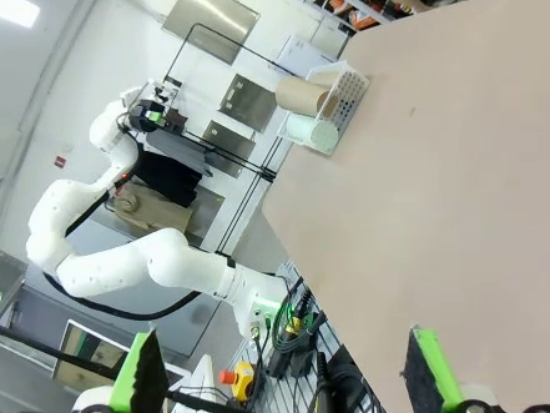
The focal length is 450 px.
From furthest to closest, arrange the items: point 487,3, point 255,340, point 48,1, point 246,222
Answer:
point 246,222
point 48,1
point 255,340
point 487,3

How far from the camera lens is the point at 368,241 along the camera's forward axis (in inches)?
27.06

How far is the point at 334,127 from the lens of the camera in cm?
98.0

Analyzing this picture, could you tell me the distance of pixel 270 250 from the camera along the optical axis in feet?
12.219

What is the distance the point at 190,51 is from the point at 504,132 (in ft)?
13.465

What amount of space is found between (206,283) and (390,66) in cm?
67.5

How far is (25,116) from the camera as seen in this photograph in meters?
3.904

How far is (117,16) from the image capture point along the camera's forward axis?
3.993 meters

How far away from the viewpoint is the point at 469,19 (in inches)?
26.45

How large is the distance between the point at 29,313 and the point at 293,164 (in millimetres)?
4344

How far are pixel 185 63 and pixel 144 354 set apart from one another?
14.464 feet

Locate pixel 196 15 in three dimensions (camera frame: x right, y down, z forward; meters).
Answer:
(-0.770, -1.862, 4.113)

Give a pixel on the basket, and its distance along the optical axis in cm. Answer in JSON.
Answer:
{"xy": [347, 92], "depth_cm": 94.5}

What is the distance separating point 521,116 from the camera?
475 millimetres

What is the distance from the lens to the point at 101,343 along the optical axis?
3.597 ft

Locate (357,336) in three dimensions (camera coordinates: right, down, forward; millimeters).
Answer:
(113, 178, 598)

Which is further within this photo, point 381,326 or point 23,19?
point 23,19

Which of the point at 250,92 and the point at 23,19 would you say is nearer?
the point at 23,19
